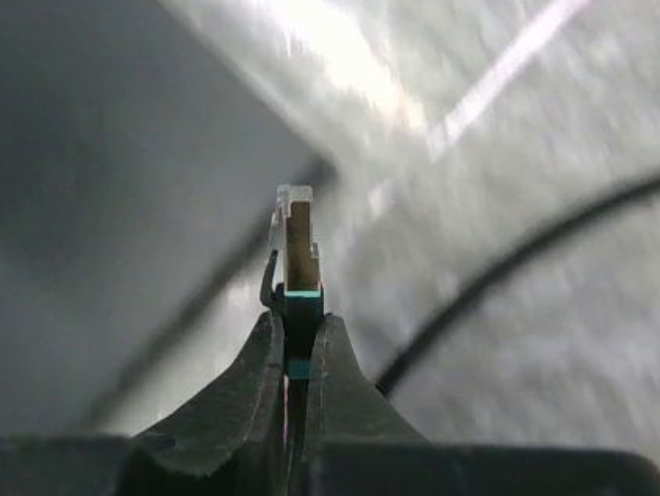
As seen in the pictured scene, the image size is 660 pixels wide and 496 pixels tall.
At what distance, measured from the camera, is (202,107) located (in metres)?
0.160

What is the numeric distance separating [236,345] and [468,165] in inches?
3.47

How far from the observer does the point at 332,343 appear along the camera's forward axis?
0.391 ft

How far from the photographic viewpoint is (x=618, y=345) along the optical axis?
17.4 centimetres

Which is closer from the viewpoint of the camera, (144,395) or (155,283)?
(155,283)

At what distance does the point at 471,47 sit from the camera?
173mm

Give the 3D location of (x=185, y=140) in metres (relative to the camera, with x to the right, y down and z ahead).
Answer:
(-0.038, -0.028, 0.161)

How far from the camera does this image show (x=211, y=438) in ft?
0.247

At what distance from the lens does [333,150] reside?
0.181 meters

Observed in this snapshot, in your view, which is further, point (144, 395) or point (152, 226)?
point (144, 395)

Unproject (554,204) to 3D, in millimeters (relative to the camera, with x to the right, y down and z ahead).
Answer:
(63, -12, 173)

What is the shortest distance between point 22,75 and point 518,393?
16.5 centimetres

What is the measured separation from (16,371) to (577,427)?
163mm

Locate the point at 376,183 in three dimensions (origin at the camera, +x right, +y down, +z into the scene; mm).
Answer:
(13, -19, 180)

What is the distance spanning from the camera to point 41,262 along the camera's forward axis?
17.0 cm

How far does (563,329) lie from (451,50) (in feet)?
0.280

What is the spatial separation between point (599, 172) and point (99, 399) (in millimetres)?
154

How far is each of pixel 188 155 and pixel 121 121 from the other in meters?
0.021

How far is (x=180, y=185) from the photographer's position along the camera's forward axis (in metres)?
0.163

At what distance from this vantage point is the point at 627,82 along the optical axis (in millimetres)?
168
